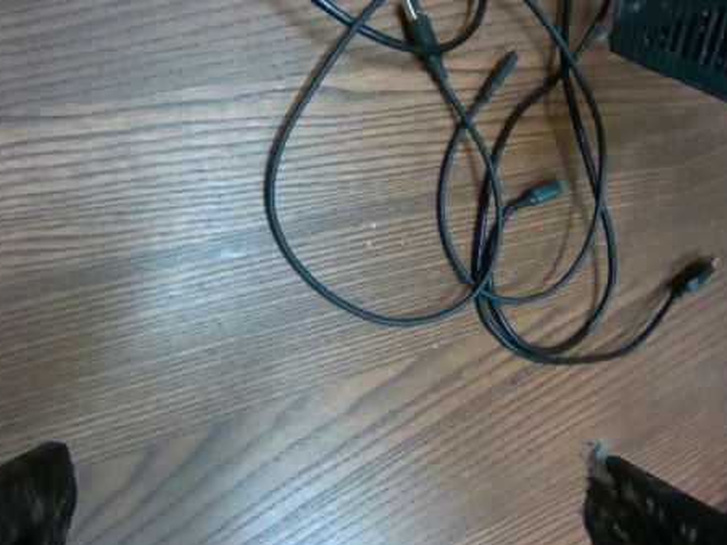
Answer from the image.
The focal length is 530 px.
The small plug near (689, 281) is positioned to the gripper's right.
Moving straight along its axis, the tool tip reaches the level of the small plug near (689, 281) after 27 cm.
